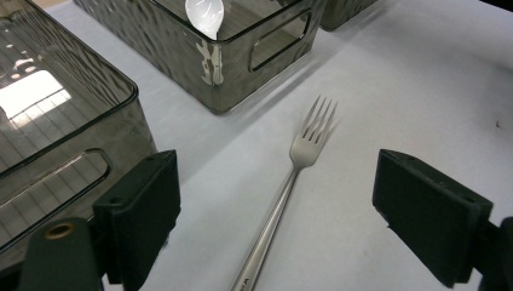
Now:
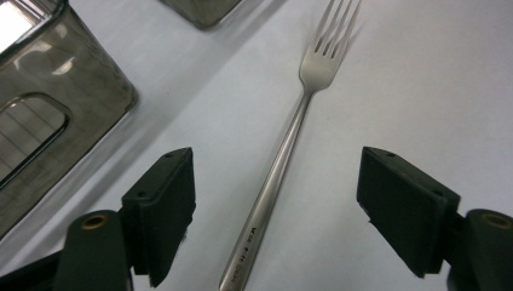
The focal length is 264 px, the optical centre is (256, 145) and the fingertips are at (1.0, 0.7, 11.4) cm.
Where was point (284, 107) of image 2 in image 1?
[277, 178]
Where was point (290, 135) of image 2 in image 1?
[281, 201]
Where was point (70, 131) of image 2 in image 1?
[107, 181]
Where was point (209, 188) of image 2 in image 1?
[211, 242]
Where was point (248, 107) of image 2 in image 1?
[248, 176]
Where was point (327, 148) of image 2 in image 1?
[311, 214]
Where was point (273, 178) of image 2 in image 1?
[264, 237]
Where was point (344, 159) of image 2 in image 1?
[325, 224]
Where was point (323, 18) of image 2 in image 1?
[309, 114]
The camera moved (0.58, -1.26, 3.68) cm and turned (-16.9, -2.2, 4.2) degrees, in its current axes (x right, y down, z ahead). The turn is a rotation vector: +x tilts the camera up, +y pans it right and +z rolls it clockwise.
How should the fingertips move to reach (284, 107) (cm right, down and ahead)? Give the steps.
Match in image 1: (277, 178)
Lens distortion: small
With the camera's turn undone = (277, 178) rotated by (16.9, 2.2, -4.2) degrees = (287, 98)
Parallax in y = 98 - 107 = -9 px, too small to triangulate
Depth by eye ≈ 16.8 cm
Right of the camera = (x - centre x) × depth / focal length = (284 - 256) × 16.8 / 264 = 1.8 cm
Down from the camera = (y - centre y) × depth / focal length = (107 - 145) × 16.8 / 264 = -2.4 cm
Offset = (right, down, depth) - fingertips = (1.8, -2.4, 16.8) - (1.0, 0.7, 11.4) = (0.8, -3.1, 5.4) cm
Between the fingers? no
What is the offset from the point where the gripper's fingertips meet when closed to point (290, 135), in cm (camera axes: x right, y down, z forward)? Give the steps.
Match in image 1: (281, 201)
Lens distortion: small
With the camera's turn undone = (281, 201) rotated by (16.9, 2.2, -4.2) degrees = (292, 120)
Parallax in y = 120 - 135 = -15 px
Pixels from centre = 120 - 145 = -25 px
Depth = (focal length × move down - pixels from centre × move ahead) / parallax = (264 × (-1.26) - (-25) × 3.68) / (-15) = (-332.64 - (-92)) / (-15) = -240.64 / (-15) = 16.0 cm
Right of the camera = (x - centre x) × depth / focal length = (290 - 256) × 16.0 / 264 = 2.1 cm
Down from the camera = (y - centre y) × depth / focal length = (135 - 145) × 16.0 / 264 = -0.6 cm
Offset = (right, down, depth) - fingertips = (2.1, -0.6, 16.0) - (1.0, 0.7, 11.4) = (1.1, -1.3, 4.6) cm
Between the fingers? no
